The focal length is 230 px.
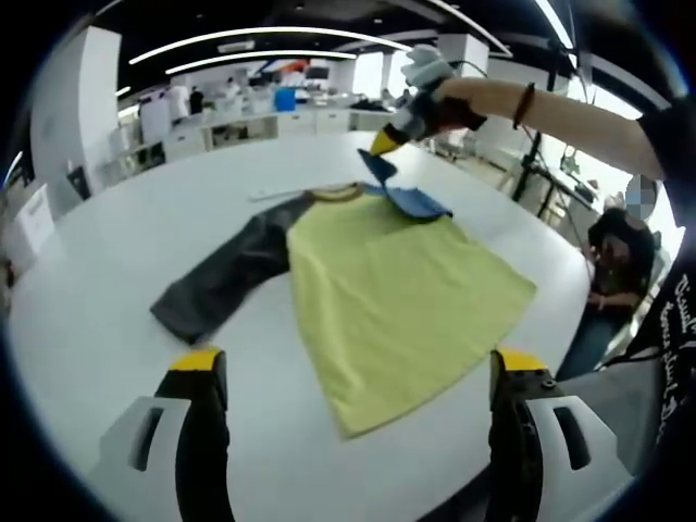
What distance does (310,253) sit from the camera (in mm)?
324

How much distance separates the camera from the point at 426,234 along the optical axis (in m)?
0.40

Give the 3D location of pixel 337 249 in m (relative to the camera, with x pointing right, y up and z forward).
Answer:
(-0.028, 0.011, 0.341)

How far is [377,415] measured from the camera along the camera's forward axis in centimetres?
17.3

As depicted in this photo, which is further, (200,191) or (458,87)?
(200,191)

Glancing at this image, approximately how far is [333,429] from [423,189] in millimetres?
552

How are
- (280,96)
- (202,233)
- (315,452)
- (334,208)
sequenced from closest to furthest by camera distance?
(315,452)
(202,233)
(334,208)
(280,96)

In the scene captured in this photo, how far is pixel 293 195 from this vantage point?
0.47m

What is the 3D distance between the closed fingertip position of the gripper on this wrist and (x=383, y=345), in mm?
120

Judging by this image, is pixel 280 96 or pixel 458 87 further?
pixel 280 96

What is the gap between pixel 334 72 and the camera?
5070 millimetres

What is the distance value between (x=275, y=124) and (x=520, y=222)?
2.23 m

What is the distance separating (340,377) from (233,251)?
0.24 metres

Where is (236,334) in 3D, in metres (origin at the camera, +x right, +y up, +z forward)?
(-0.133, -0.086, 0.220)

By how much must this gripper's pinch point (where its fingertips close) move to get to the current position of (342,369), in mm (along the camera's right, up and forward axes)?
(-12, -60, 84)

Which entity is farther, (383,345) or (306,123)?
(306,123)

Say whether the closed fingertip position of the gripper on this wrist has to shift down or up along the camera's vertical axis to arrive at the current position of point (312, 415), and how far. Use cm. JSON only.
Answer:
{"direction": "down", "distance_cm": 9.2}

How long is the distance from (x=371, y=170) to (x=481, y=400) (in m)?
0.35

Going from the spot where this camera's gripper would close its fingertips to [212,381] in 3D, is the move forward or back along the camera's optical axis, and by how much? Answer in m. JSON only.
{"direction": "back", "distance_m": 0.055}

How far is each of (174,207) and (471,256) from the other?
643 millimetres

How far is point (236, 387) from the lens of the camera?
0.574 feet

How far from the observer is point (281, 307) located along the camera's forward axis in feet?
0.84

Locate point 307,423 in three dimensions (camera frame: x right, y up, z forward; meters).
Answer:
(-0.044, -0.147, 0.161)

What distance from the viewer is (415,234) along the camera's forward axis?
15.53 inches

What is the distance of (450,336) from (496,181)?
3.76 meters

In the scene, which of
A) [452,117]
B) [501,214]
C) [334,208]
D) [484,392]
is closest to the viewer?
[484,392]

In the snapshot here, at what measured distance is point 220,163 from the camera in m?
0.64
